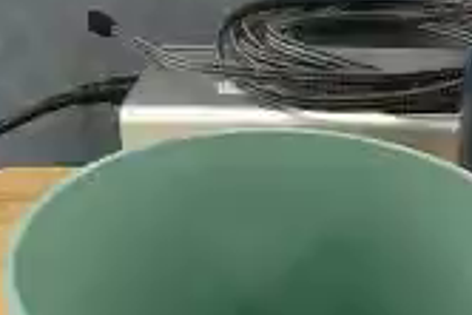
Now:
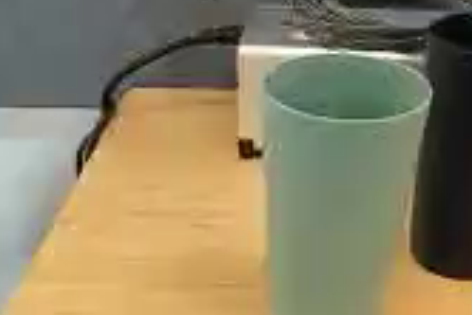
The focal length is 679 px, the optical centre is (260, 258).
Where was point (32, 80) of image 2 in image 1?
out of view
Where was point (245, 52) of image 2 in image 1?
[132, 118]
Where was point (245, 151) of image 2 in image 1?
hidden
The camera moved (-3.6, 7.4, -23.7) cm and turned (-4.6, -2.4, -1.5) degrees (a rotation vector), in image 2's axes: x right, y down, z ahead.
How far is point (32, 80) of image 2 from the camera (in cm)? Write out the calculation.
Match in image 1: out of view, so can't triangulate
Depth by eye ~ 82.6 cm
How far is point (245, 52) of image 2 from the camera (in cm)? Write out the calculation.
Match in image 1: (132, 118)
Lens distortion: small
With the camera's turn undone = (132, 118) rotated by (4.6, 2.4, 1.5) degrees = (163, 58)
Parallax in x = 163 - 245 = -82 px
Pixels from centre = 163 - 260 = -97 px
Depth = (focal length * move right - pixels from centre * move ahead) / parallax = (679 * (-3.6) - (-97) * (-23.7)) / (-82) = (-2444.4 - 2298.9) / (-82) = -4743.3 / (-82) = 57.8 cm
